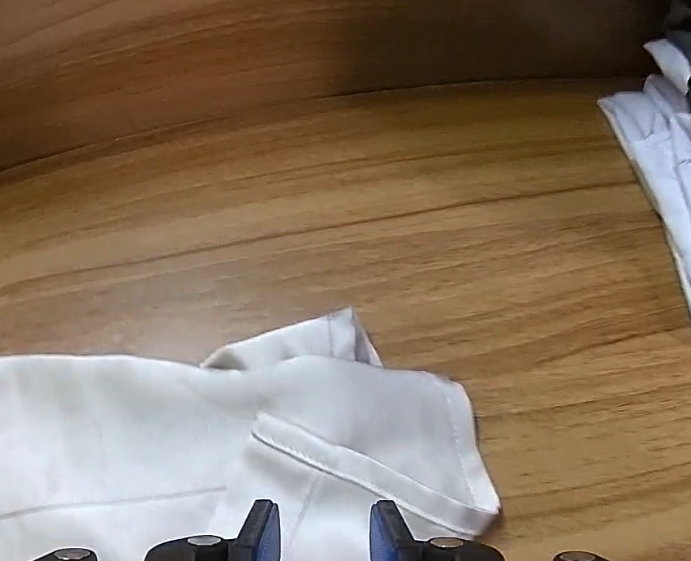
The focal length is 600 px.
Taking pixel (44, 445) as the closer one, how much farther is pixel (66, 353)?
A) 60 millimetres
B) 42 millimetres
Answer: B
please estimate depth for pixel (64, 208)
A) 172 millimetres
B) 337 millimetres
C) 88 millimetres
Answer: B
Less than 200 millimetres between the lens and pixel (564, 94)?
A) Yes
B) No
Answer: B
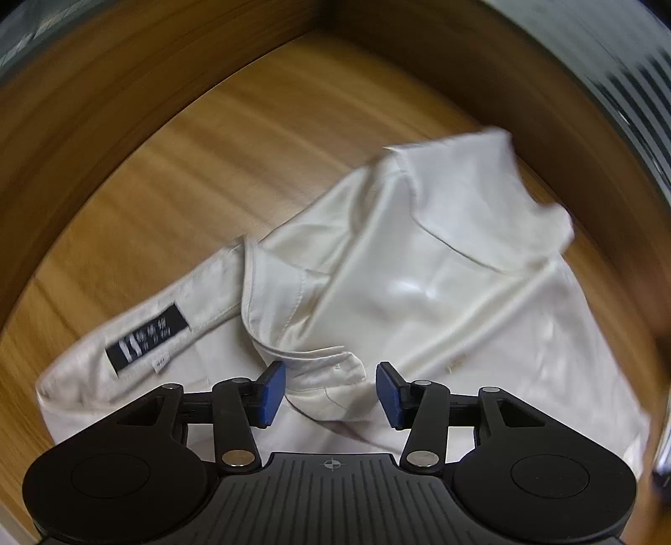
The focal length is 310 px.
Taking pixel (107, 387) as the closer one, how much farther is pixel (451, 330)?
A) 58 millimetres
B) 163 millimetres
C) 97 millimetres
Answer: A
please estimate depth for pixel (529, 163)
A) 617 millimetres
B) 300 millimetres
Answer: B
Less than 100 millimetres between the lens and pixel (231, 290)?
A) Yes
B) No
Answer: B
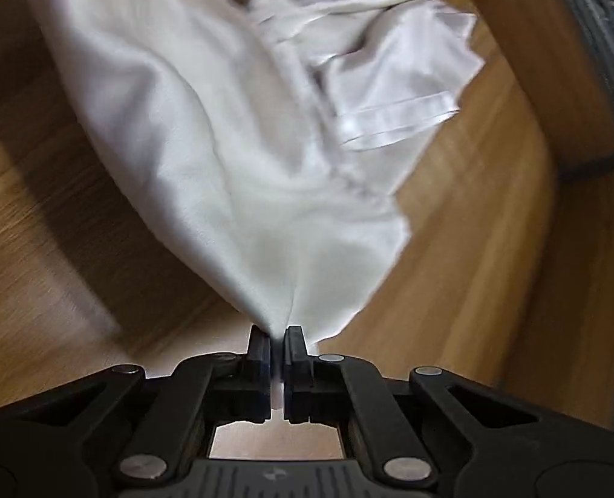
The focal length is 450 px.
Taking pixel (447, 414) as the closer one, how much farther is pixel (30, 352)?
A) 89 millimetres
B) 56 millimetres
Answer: A
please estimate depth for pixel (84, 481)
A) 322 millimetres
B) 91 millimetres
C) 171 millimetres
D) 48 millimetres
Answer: D
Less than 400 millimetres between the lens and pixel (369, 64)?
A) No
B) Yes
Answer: B
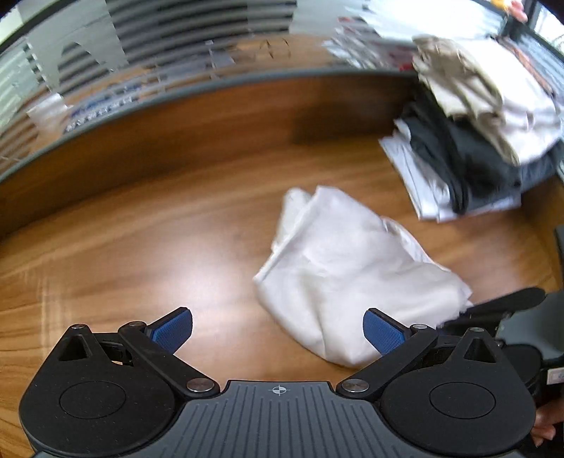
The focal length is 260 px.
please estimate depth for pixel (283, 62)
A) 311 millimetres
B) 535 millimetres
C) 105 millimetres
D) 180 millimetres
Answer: A
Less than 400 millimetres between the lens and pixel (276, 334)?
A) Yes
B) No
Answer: A
